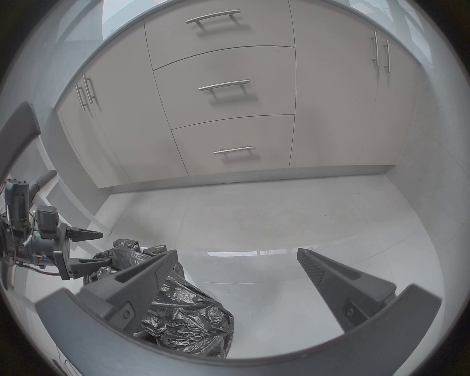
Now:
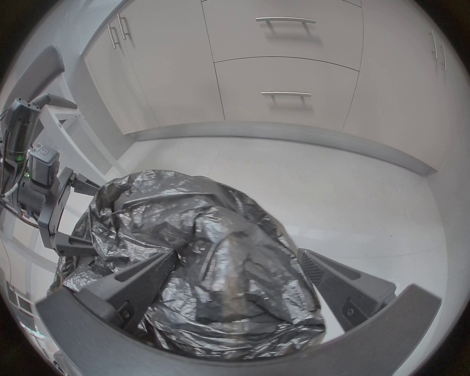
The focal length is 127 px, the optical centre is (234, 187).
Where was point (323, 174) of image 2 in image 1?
[279, 208]
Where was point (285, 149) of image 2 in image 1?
[244, 191]
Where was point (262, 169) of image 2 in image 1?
[225, 215]
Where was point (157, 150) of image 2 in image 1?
[133, 204]
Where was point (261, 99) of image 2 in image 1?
[215, 156]
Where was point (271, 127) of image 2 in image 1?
[229, 174]
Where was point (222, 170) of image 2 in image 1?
[192, 221]
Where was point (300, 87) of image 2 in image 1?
[245, 141]
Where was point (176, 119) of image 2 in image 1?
[146, 176]
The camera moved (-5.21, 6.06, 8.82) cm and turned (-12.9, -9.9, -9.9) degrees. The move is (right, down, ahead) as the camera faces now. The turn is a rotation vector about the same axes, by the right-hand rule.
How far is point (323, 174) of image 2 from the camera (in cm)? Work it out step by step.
Same point in image 1: (279, 208)
Lens distortion: too large to triangulate
Depth by eye ~ 39.1 cm
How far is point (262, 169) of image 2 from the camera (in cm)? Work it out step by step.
Same point in image 1: (225, 215)
Lens distortion: small
Without the rotation = (225, 215) rotated by (12.9, 9.9, 9.9) degrees = (245, 186)
Parallax in x = 245 - 262 = -17 px
Pixels from centre = 245 - 234 = 11 px
Depth = (focal length * move right - pixels from centre * move ahead) / parallax = (127 * (-5.21) - 11 * 8.82) / (-17) = (-661.67 - 97.02) / (-17) = -758.69 / (-17) = 44.6 cm
